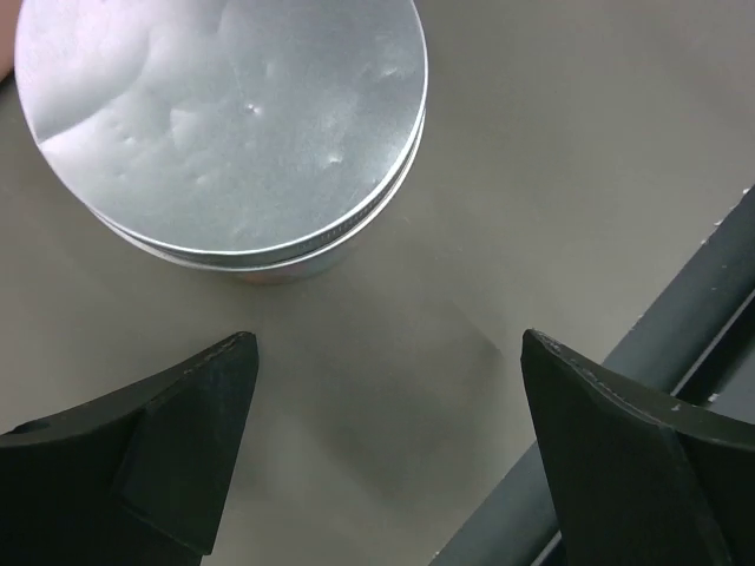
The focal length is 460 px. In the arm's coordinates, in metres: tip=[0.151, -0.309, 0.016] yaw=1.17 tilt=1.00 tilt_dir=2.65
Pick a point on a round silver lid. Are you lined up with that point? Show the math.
Round silver lid: pixel (216, 126)
Where the gripper would land, going straight down: (382, 343)
Offset right in the image ≈ -0.042 m
Offset up in the image ≈ 0.043 m
Image right, in the arm's axes = (cos(yaw), sin(yaw)) = (cos(1.17), sin(1.17)) = (0.390, 0.921)
Image up, in the arm's axes = (-sin(yaw), cos(yaw)) = (-0.921, 0.390)
Move = offset right * image right + offset up * image up = -0.042 * (0.390, 0.921) + 0.043 * (-0.921, 0.390) = (-0.056, -0.022) m
Goal = tip + move = (0.151, -0.309) + (-0.056, -0.022) = (0.095, -0.331) m
Length of the move = sqrt((-0.056)^2 + (-0.022)^2) = 0.060 m
Lined up (within 0.02 m)? 0.060 >= 0.02, so no
